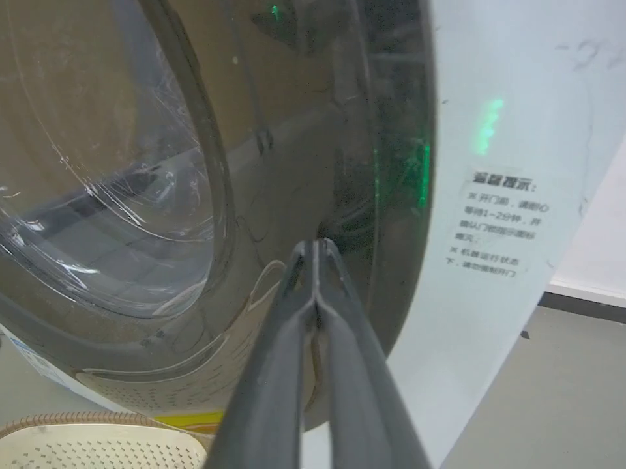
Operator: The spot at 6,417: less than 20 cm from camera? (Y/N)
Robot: N.
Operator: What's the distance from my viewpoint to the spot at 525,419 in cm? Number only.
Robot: 53.5
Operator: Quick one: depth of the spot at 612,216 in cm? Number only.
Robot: 58.8
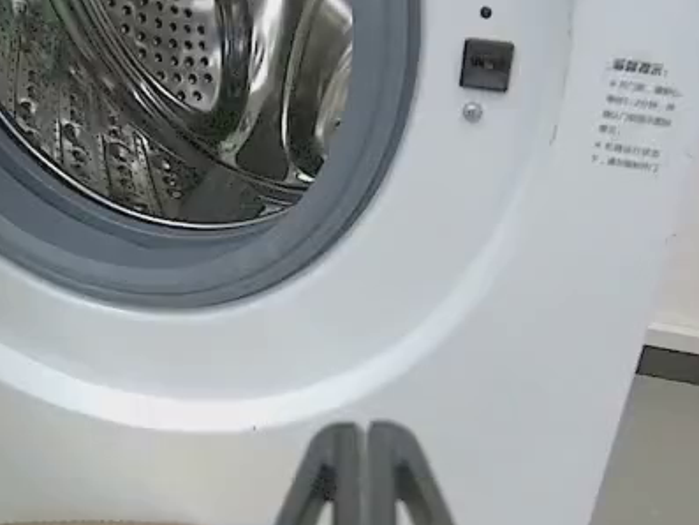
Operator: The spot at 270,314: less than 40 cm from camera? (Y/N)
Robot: N.
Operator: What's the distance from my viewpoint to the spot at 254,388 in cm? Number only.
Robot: 53.4
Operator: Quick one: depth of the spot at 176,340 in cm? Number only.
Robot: 53.6
